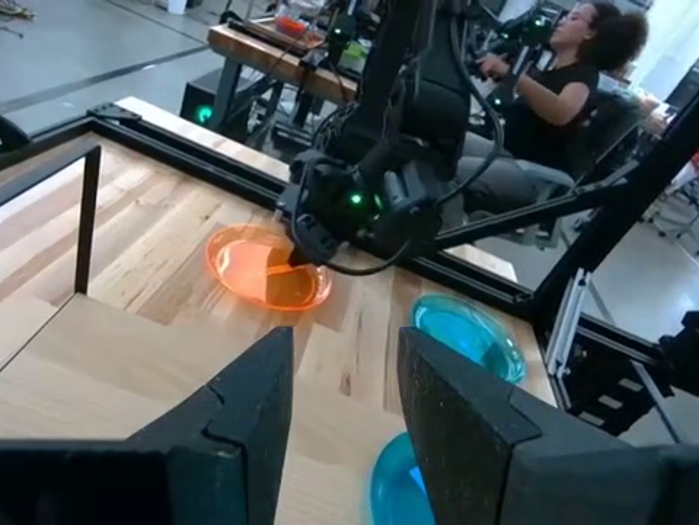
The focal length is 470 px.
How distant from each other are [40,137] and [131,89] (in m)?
2.950

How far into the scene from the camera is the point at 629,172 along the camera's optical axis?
638 mm

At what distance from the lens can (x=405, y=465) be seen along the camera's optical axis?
1.210 feet

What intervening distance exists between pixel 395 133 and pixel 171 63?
4.135 metres

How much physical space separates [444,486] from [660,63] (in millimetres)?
5263

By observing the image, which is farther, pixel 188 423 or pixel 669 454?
pixel 188 423

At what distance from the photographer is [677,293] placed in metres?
3.694

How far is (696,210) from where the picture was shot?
489.2cm

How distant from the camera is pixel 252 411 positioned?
64 mm

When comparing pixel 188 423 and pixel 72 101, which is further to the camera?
pixel 72 101

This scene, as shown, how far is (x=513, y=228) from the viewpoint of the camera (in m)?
0.689

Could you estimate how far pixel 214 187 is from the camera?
2.326 feet

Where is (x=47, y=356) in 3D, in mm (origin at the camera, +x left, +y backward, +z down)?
(214, -314, 67)

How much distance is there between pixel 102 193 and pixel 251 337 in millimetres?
288

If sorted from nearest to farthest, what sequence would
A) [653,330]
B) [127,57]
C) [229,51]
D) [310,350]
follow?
[310,350] < [229,51] < [653,330] < [127,57]

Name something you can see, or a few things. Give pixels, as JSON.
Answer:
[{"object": "person", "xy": [568, 73]}, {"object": "shelf", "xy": [347, 387]}]

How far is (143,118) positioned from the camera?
2.509ft

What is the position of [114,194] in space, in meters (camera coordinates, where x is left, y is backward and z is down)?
(0.306, -0.588, -0.088)
